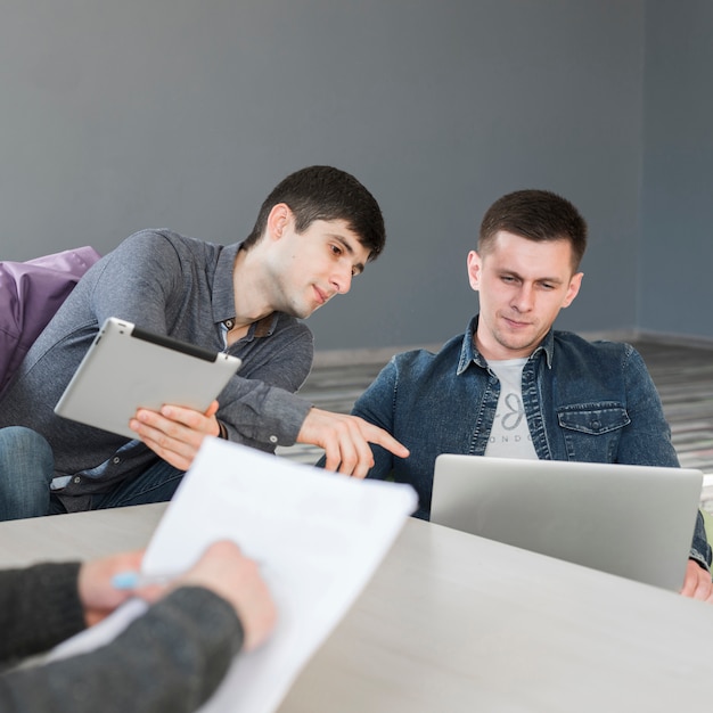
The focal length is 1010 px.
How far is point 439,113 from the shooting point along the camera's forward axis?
6.60m

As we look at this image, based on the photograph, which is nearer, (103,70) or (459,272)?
(103,70)

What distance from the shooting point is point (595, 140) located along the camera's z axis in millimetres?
7246

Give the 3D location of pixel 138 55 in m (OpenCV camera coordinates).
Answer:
(-1.20, -1.66, 5.57)

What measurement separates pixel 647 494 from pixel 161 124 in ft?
16.3

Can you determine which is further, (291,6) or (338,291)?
(291,6)

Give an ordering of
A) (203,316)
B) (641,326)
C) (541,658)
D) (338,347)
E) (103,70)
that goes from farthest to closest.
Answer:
(641,326)
(338,347)
(103,70)
(203,316)
(541,658)

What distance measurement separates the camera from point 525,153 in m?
6.95

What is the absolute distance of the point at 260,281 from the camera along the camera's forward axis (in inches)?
73.4

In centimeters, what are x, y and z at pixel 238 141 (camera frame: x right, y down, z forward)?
(-69, -126, 595)

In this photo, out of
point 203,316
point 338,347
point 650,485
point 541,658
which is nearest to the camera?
point 541,658

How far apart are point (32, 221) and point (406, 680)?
4.99 metres

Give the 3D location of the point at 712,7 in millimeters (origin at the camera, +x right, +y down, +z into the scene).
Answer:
(2402, -2356, 6832)

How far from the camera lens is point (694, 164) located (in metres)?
7.11

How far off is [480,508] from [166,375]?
1.32 feet

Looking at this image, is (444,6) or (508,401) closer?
(508,401)

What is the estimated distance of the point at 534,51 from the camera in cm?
688

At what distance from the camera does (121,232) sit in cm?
566

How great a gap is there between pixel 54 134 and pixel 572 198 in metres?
3.62

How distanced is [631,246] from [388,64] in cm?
241

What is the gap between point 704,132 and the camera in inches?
275

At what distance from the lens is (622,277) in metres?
7.50

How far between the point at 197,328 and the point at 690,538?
96 cm
